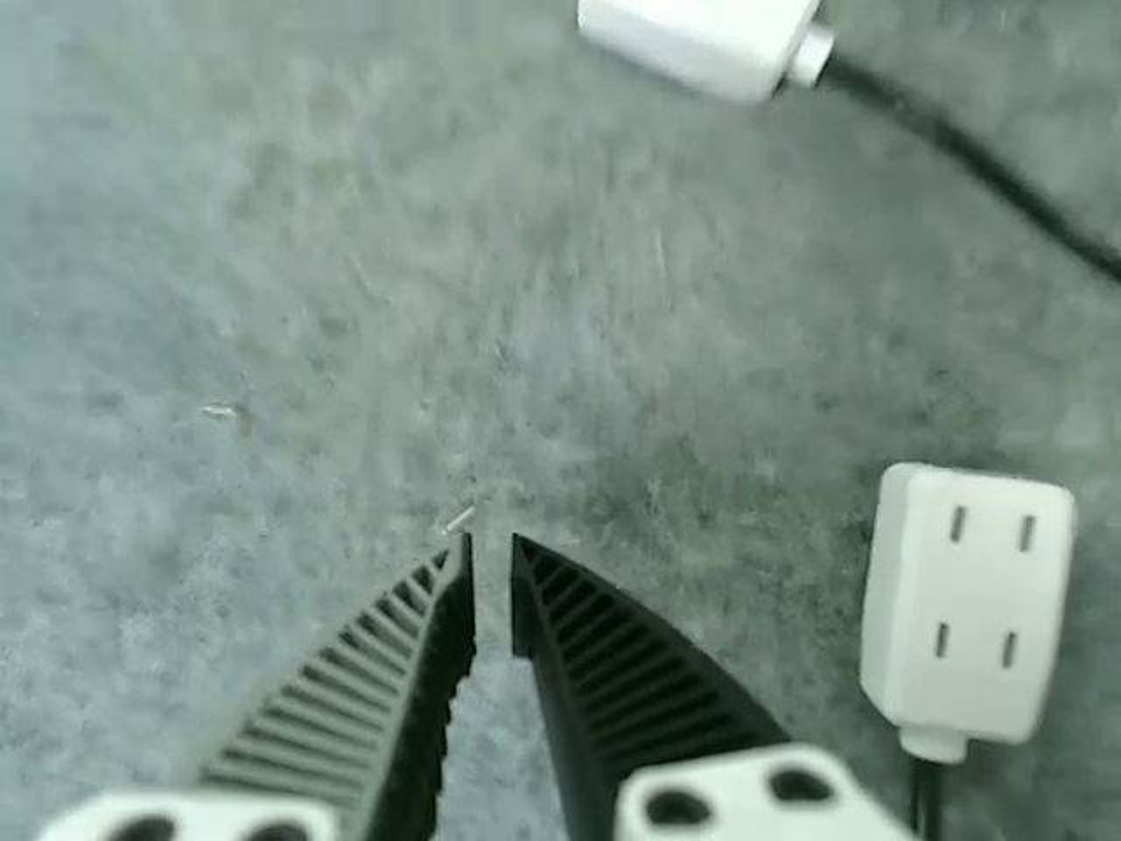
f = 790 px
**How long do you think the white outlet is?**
about 5.1 cm

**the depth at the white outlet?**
about 13.2 cm

